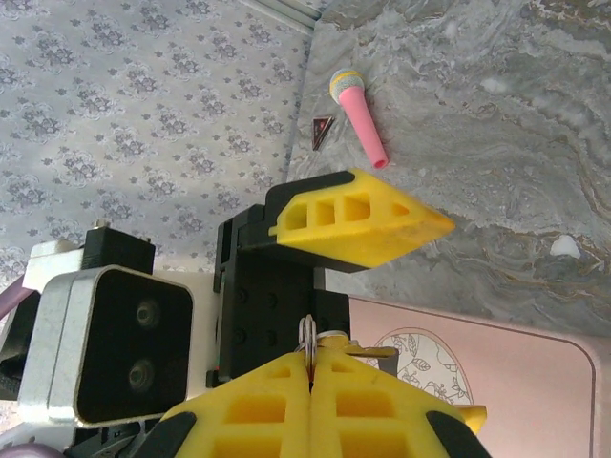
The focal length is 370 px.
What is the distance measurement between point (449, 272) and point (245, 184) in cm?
48.7

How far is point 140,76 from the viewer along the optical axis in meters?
0.656

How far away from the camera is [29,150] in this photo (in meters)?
0.583

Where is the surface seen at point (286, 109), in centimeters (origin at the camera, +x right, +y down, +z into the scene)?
(-4.3, -25.8, 80.0)

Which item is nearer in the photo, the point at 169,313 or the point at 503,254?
the point at 169,313

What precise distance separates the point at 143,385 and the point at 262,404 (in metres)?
0.057

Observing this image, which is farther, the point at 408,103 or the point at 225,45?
the point at 225,45

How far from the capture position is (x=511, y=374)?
9.06 inches

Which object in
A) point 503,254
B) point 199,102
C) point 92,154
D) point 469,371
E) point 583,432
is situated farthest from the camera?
point 199,102

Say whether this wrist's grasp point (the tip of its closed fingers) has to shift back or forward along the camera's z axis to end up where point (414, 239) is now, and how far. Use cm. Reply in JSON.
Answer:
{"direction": "forward", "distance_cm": 4.3}

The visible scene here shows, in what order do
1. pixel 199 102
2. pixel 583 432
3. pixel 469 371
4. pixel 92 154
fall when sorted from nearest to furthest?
pixel 583 432 < pixel 469 371 < pixel 92 154 < pixel 199 102

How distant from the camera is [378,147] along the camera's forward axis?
492 mm

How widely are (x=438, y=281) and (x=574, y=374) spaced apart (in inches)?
7.61

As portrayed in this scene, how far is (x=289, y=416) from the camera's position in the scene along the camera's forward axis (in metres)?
0.063

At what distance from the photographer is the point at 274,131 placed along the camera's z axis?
0.789 meters

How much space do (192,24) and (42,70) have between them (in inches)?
10.48

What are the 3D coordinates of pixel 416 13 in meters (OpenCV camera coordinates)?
(0.147, -0.288, 0.493)

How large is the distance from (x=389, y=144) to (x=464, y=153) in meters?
0.125

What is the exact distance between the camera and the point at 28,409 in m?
0.098

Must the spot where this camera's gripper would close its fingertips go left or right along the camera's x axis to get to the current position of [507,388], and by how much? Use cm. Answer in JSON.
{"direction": "right", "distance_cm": 12.4}

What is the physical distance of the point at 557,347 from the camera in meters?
0.211

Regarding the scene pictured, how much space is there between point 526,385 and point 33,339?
0.248 m

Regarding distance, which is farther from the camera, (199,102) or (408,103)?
(199,102)

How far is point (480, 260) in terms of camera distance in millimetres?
356

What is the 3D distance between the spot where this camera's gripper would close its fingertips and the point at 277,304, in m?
0.070

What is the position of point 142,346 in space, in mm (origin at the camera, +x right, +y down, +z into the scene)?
(-50, 36, 113)

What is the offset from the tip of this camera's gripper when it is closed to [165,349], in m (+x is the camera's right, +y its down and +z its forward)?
(-0.047, 0.004, 0.028)
